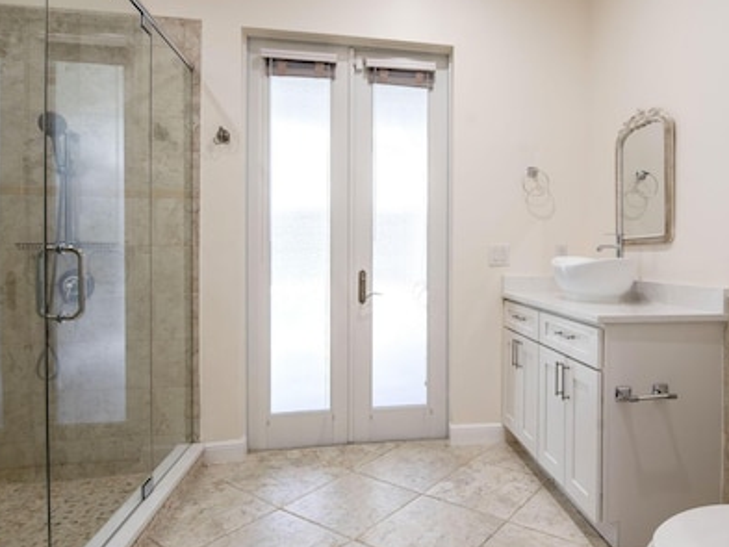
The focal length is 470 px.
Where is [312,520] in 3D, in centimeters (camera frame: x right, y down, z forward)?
(-19, 102, 209)

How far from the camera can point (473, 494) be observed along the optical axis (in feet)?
7.12

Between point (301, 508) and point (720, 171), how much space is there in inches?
88.5

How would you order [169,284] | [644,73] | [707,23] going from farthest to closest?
[169,284]
[644,73]
[707,23]

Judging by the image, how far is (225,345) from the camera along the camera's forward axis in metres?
2.72

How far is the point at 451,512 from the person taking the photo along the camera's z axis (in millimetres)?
2034

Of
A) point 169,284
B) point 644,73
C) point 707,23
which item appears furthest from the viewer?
point 169,284

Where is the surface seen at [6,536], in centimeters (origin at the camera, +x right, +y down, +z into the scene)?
(-113, 85, 183)

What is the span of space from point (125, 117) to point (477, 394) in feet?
7.44

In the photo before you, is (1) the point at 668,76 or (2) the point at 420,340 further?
(2) the point at 420,340

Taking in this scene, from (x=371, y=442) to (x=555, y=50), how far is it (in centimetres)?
258

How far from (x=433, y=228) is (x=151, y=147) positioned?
1.50 meters

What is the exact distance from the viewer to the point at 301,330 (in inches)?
112

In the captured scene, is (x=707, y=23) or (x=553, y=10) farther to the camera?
(x=553, y=10)

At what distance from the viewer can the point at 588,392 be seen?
1686mm

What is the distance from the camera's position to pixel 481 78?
2634 mm

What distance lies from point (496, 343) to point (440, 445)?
0.67 meters

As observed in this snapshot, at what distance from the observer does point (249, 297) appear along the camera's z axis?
2824 millimetres

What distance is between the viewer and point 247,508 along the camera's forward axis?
223 centimetres

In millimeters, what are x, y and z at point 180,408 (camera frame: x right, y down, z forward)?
(-904, 690, 2695)

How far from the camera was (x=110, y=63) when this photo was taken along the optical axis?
2.21m

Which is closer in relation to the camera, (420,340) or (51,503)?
(51,503)

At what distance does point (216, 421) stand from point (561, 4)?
310 cm
